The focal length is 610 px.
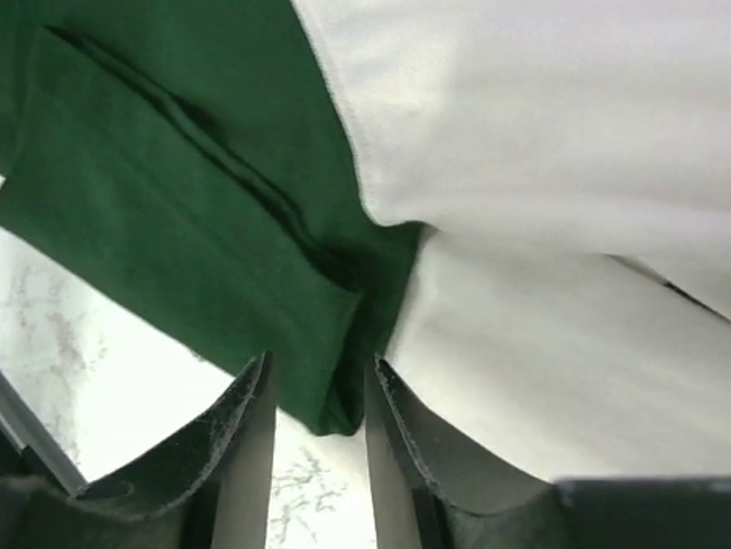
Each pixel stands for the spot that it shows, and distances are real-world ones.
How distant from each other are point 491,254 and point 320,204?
0.176 feet

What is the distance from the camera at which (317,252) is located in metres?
0.187

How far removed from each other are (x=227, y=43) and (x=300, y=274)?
81 millimetres

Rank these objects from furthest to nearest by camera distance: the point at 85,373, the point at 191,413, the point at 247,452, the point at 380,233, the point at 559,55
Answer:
the point at 85,373 → the point at 191,413 → the point at 380,233 → the point at 559,55 → the point at 247,452

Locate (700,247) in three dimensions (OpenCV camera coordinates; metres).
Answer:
(0.074, -0.006, 0.139)

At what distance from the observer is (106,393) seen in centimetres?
30.2

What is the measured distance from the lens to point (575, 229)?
0.155 meters

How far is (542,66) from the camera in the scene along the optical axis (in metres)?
0.152

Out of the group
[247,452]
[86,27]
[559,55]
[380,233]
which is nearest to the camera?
[247,452]

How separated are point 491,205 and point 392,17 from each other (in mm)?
59

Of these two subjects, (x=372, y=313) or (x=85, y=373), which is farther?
(x=85, y=373)

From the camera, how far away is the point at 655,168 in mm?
142

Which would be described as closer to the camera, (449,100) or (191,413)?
(449,100)

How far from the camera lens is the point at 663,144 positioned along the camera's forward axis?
14.0cm

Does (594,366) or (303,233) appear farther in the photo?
(303,233)

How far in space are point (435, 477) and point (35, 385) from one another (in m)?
0.343

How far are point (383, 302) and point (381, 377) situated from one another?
57 millimetres

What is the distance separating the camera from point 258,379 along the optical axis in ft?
0.408

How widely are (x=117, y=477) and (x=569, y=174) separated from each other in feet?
0.403

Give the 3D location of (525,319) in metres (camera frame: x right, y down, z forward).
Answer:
(0.043, 0.012, 0.166)

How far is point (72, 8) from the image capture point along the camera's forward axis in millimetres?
237

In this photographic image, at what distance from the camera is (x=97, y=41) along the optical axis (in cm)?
23.4

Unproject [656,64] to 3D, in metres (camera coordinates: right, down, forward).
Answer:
(0.064, -0.046, 0.138)
